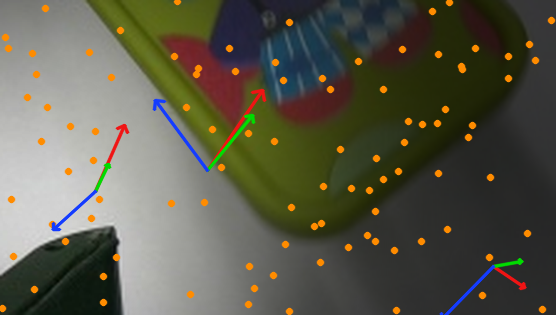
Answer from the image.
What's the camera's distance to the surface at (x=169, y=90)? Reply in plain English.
The surface at (x=169, y=90) sits about 11.7 cm away.

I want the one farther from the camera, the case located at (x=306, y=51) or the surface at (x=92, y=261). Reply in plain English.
Probably the case located at (x=306, y=51).

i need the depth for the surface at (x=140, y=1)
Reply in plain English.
About 12.6 cm from the camera.

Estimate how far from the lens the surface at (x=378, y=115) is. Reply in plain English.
Roughly 11.5 cm from the viewpoint.

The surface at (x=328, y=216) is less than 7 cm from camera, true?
No.

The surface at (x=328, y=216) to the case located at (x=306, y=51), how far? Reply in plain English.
Roughly 3.9 cm in a straight line.

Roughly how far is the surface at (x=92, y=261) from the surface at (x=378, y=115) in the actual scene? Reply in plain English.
That's roughly 6.6 cm.

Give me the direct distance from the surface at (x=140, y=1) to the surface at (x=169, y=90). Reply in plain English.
That's roughly 2.4 cm.

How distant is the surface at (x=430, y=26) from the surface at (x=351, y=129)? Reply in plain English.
That's roughly 3.2 cm.

